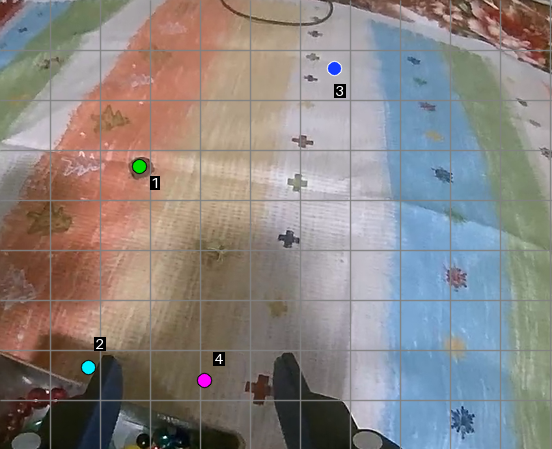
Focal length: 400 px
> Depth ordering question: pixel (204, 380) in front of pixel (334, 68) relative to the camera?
yes
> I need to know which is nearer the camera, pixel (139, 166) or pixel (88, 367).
Closer: pixel (88, 367)
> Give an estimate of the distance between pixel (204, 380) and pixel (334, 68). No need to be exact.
Estimated: 38 centimetres.
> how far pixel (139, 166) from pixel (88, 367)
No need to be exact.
Roughly 18 centimetres in a straight line.
